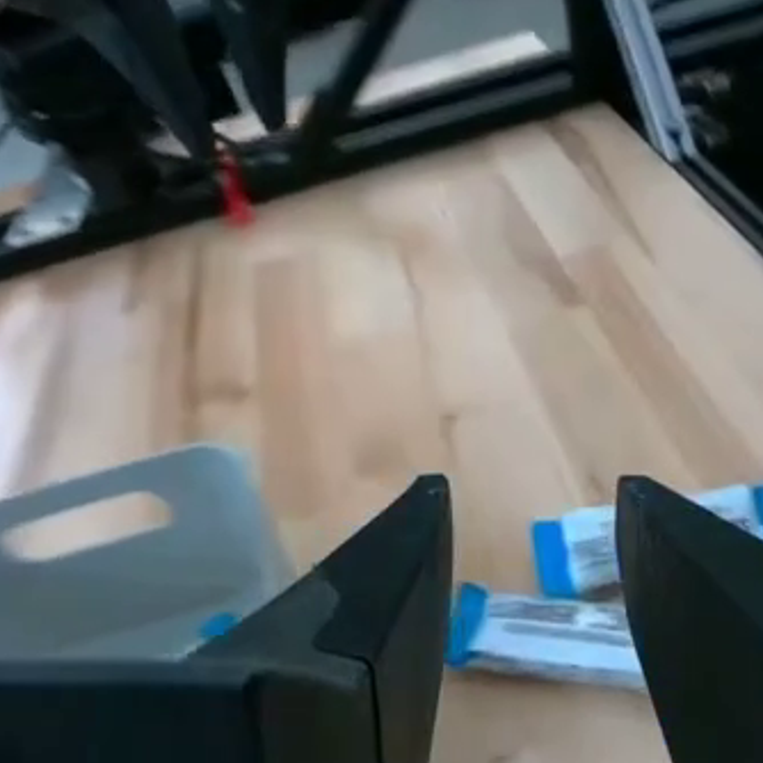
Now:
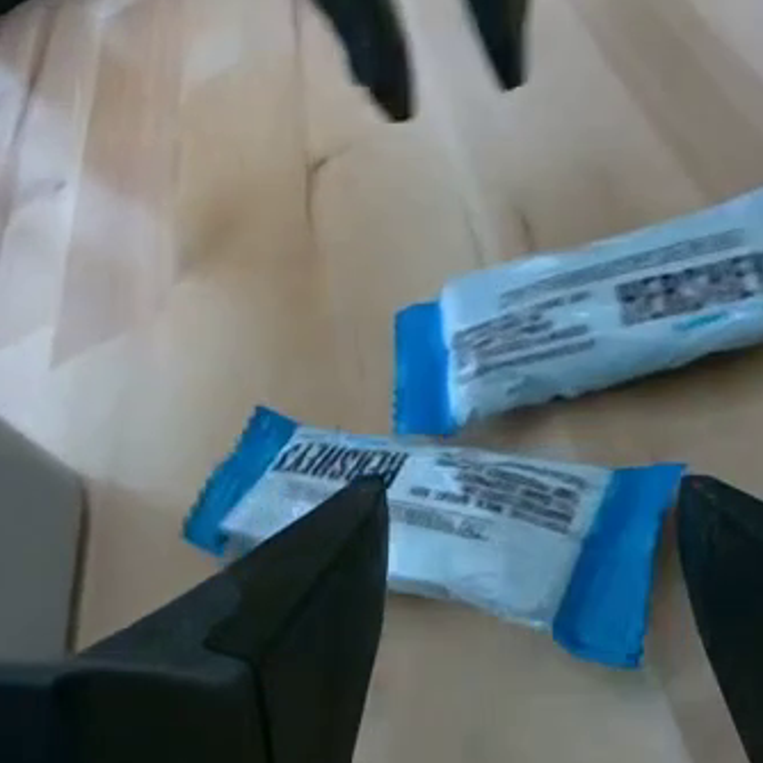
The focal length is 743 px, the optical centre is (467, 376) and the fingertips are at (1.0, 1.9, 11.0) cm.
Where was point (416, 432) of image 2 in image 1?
[559, 595]
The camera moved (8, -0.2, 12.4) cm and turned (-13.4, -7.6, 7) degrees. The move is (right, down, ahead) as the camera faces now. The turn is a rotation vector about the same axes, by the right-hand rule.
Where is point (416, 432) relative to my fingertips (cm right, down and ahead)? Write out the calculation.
Match in image 1: (559, 595)
Lens distortion: small
Without the rotation = (559, 595) rotated by (13.4, 7.6, -7) degrees = (671, 400)
Disparity in x = 671 - 416 = 255 px
Pixels from centre = 671 - 467 = 204 px
Depth = (focal length * move right - pixels from centre * move ahead) / disparity = (743 * 8 - 204 * 12.4) / 255 = (5944 - 2529.6) / 255 = 3414.4 / 255 = 13.4 cm
Right of the camera = (x - centre x) * depth / focal length = (416 - 467) * 13.4 / 743 = -0.9 cm
Down from the camera = (y - centre y) * depth / focal length = (432 - 376) * 13.4 / 743 = 1.0 cm
From the fingertips = (right, down, depth) - fingertips = (-0.9, 1.0, 13.4) - (1.0, 1.9, 11.0) = (-1.9, -0.9, 2.4) cm
Between the fingers? no
